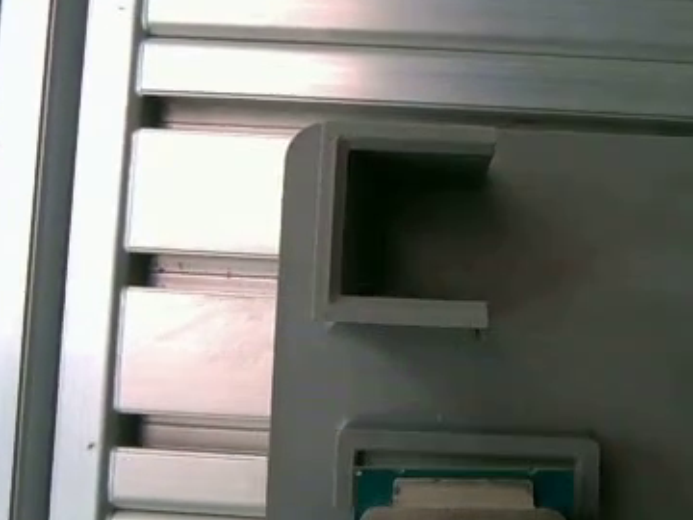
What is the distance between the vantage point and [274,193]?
19.4 centimetres

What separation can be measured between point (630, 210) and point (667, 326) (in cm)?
2.9

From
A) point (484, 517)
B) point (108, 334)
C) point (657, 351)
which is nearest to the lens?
point (484, 517)

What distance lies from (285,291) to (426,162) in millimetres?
50

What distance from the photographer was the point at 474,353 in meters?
0.18

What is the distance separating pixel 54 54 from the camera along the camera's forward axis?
0.666 ft

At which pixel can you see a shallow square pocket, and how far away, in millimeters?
(468, 443), 166 millimeters

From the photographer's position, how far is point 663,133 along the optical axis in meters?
0.19

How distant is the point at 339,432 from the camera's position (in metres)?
0.17

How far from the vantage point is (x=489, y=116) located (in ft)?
0.62

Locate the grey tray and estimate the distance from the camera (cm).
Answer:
[668,376], 17.4 cm

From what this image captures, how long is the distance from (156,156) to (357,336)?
0.225 feet

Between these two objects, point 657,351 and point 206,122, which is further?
point 206,122

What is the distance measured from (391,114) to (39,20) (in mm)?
94

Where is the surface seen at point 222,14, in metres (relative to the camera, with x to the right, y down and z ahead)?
(-0.031, -0.063, 0.199)

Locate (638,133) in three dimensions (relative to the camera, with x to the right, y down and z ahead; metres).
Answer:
(0.073, -0.032, 0.187)

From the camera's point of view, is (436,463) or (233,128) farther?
(233,128)

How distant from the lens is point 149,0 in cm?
20.1

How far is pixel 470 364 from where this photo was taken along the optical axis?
17.9 centimetres
